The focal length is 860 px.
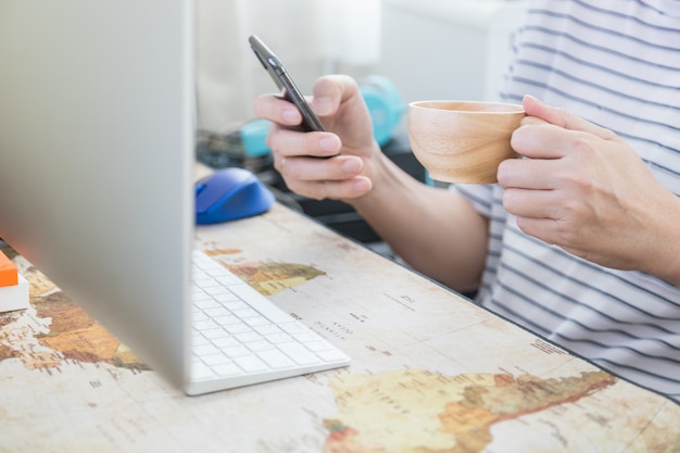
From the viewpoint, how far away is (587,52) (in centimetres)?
107

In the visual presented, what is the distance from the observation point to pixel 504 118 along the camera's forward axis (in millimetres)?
719

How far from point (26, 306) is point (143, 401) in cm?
22

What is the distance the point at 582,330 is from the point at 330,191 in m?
0.33

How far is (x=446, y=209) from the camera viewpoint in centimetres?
117

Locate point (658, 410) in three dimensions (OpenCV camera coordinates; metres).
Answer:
(0.22, 0.13, 0.60)

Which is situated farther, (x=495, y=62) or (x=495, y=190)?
(x=495, y=62)

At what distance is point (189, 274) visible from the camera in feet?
1.64

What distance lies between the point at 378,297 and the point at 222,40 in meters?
1.16

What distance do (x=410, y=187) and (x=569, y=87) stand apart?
239 mm

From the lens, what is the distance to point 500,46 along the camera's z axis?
1.56 m

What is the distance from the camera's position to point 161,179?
0.50 meters

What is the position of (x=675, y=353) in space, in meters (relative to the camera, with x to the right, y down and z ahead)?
(0.35, 0.13, 0.91)

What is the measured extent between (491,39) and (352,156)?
70cm

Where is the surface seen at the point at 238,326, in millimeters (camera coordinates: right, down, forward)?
(-84, 82, 707)

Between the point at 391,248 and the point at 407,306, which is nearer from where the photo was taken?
the point at 407,306

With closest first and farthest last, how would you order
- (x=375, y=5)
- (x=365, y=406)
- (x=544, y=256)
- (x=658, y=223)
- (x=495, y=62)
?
1. (x=365, y=406)
2. (x=658, y=223)
3. (x=544, y=256)
4. (x=495, y=62)
5. (x=375, y=5)

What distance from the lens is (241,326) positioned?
0.71 metres

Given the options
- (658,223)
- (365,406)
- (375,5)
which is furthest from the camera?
(375,5)

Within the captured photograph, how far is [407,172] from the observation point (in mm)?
1454

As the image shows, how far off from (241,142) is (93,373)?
892 mm

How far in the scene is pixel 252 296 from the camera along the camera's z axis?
78 cm
